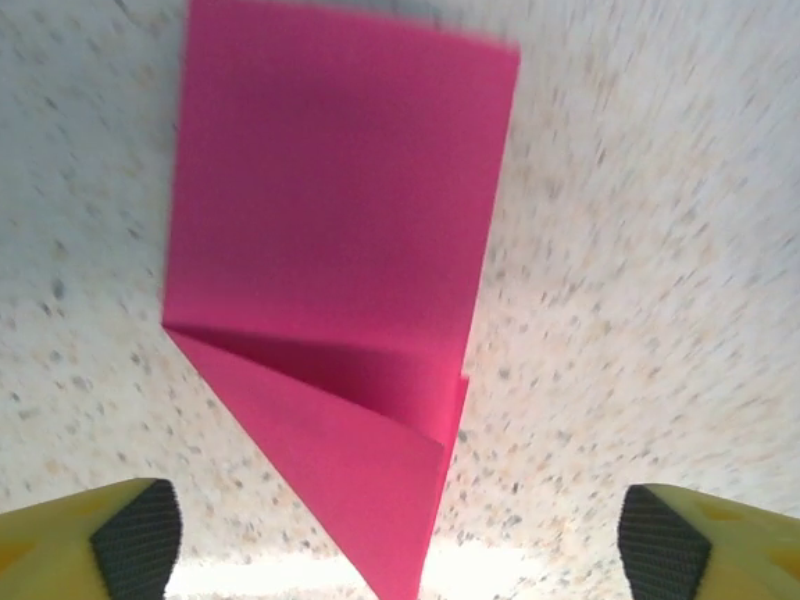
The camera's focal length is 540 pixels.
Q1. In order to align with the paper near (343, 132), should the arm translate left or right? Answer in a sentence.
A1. To bring the tool in line with the paper, nudge it left.

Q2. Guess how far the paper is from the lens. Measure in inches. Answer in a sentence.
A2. Seen from the camera, the paper lies at a depth of 6.8 inches.

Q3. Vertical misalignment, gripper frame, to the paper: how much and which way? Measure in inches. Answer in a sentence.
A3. Viewed through the wrist-mounted camera, the paper is displaced vertically from the gripper's boresight by 1.7 inches up.

